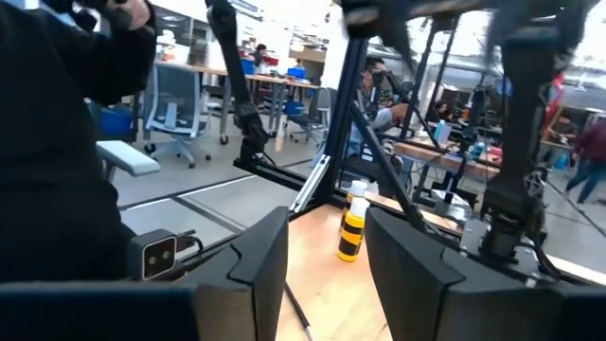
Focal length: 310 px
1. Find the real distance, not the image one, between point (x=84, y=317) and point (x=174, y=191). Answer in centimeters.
276.9cm.
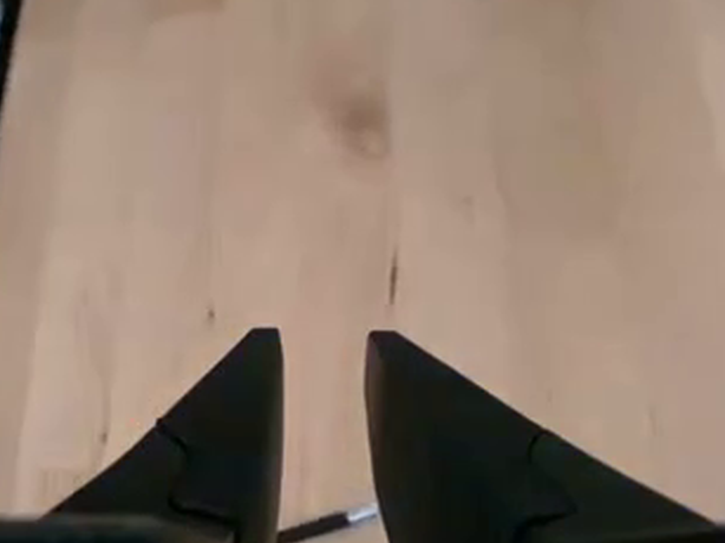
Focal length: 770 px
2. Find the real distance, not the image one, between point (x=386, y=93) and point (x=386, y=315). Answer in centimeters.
11.7cm.
